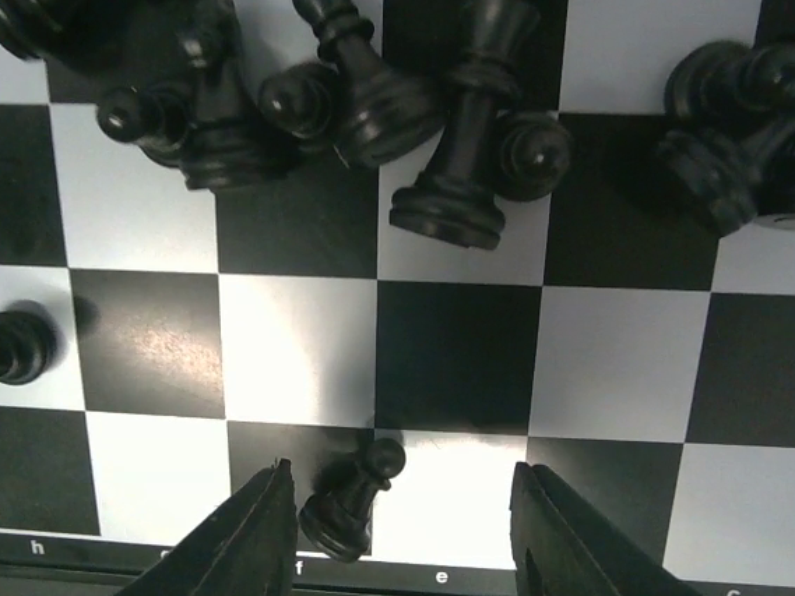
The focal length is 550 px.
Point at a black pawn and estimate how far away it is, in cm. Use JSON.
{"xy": [334, 517], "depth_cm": 11.2}
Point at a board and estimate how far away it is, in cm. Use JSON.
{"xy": [646, 356], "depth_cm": 10.6}
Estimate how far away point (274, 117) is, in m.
0.081
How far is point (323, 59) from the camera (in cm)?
9.1
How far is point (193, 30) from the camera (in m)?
0.085
